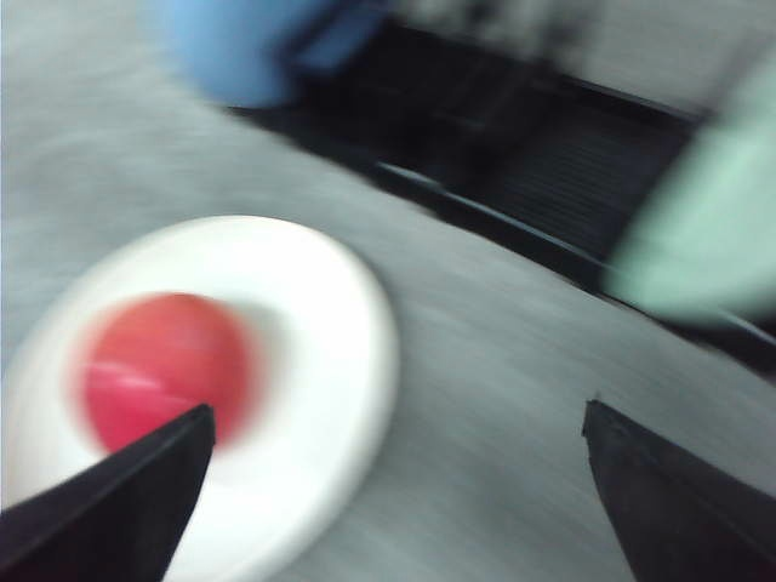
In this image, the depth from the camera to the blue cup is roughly 30.1 cm.
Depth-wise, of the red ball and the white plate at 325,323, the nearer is the red ball.
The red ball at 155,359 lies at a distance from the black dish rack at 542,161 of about 22.6 cm.
